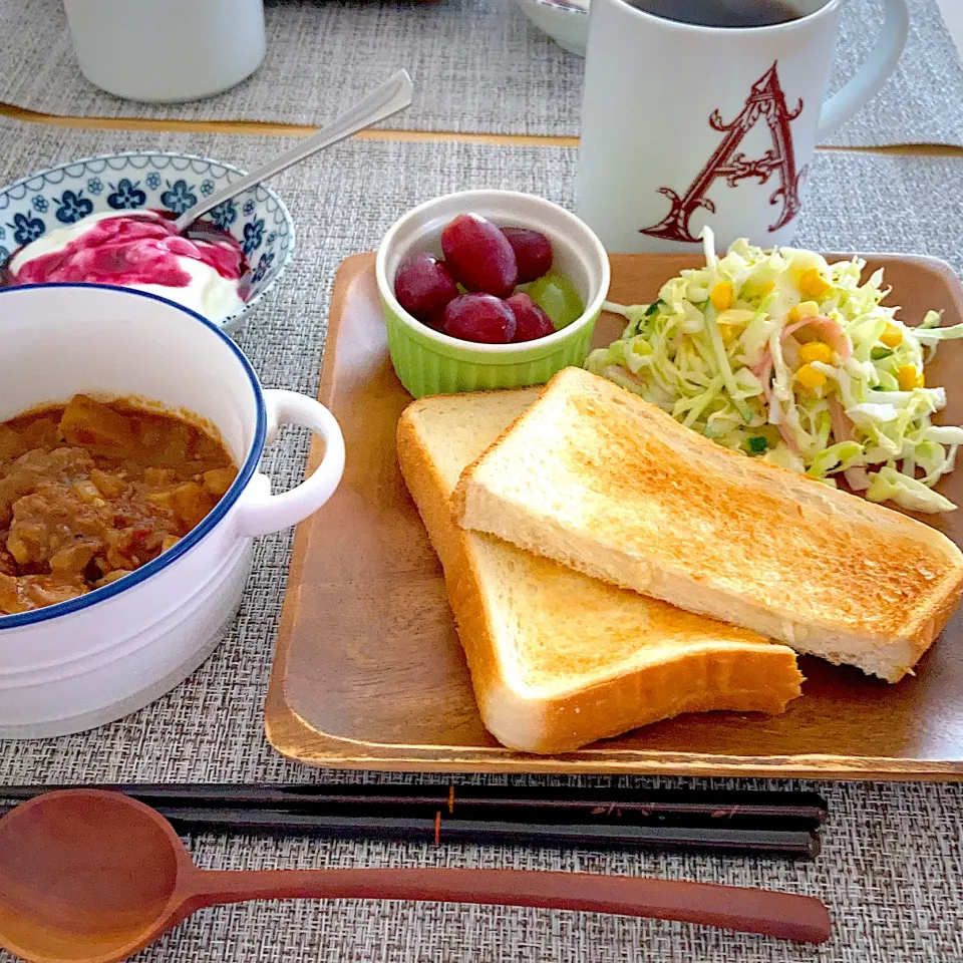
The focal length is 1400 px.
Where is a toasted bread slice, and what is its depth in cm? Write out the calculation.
Pixel: (567, 615)
Edges: (398, 455), (780, 711)
Apparent size = √((780 - 398)² + (711 - 455)²) = 460 px
Real size ≈ 12.6 cm
Depth = focal length · real size / apparent size = 1400 · 12.6 / 460 = 38.3 cm
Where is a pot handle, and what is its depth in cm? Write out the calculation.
Pixel: (305, 493)
Edges: (267, 534), (318, 401)
Apparent size = √((318 - 267)² + (534 - 401)²) = 142 px
Real size ≈ 3.6 cm
Depth = focal length · real size / apparent size = 1400 · 3.6 / 142 = 35.5 cm
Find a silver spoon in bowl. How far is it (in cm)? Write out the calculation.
Pixel: (316, 142)
Edges: (174, 225), (410, 84)
Apparent size = √((410 - 174)² + (225 - 84)²) = 275 px
Real size ≈ 9.8 cm
Depth = focal length · real size / apparent size = 1400 · 9.8 / 275 = 49.9 cm
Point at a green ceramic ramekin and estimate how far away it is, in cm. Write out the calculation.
Pixel: (467, 357)
Edges: (391, 351), (598, 239)
Apparent size = √((598 - 391)² + (351 - 239)²) = 235 px
Real size ≈ 7.5 cm
Depth = focal length · real size / apparent size = 1400 · 7.5 / 235 = 44.7 cm
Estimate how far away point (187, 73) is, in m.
0.57
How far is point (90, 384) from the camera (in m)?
0.41
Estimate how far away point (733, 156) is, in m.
0.45
